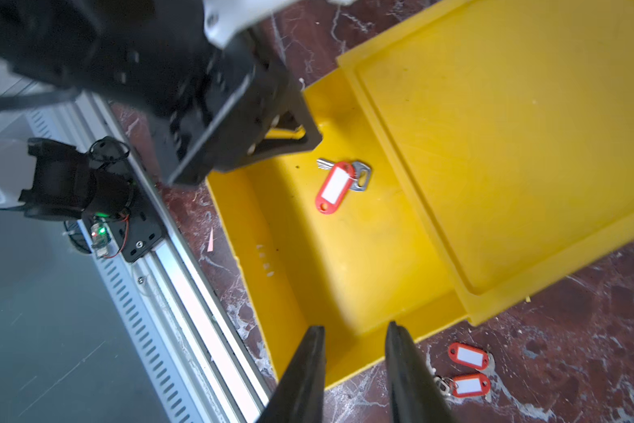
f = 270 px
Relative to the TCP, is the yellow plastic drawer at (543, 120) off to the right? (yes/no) yes
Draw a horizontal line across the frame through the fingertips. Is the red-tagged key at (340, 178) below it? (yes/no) No.
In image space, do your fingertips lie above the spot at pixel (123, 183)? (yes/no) No.
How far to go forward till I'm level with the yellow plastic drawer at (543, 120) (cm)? The yellow plastic drawer at (543, 120): 11.2 cm.
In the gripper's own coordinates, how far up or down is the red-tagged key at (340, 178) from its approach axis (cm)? The TCP, moving up or down in the gripper's own frame to center on the red-tagged key at (340, 178), needs to go 2.3 cm down.
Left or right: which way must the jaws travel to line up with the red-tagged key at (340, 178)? Left, as far as I can tell.
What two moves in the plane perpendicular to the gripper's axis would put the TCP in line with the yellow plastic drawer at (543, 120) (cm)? The gripper should go 12.1 cm to the right and 4.1 cm up.
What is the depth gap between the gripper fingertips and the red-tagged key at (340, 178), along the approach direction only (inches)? 6.5 in from the fingertips.
